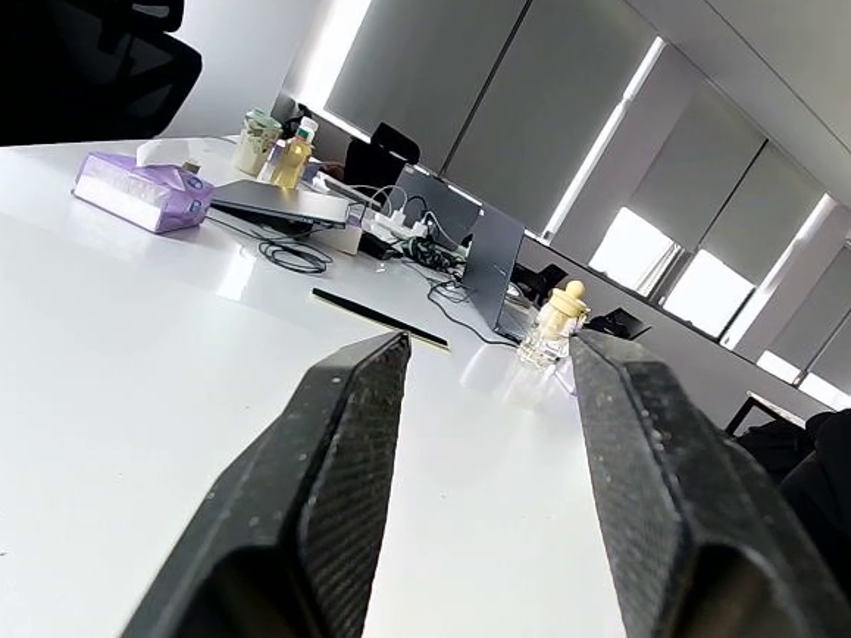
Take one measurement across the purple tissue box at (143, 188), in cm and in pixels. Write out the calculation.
Physical size ~ 7.1 cm
Edge pixels: (129, 221), (154, 166)
Size in the image = sqrt((154 - 129)**2 + (221 - 166)**2) = 60 px
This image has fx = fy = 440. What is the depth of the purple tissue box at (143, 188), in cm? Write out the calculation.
Distance from the camera = focal length * physical size / size in the image = 440 * 7.1 / 60 = 52.1 cm
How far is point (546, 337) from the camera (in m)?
0.861
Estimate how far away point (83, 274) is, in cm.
38.2
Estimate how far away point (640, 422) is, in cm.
6.2
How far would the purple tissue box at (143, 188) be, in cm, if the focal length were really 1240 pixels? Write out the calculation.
Distance from the camera = focal length * physical size / size in the image = 1240 * 7.1 / 60 = 146.7 cm
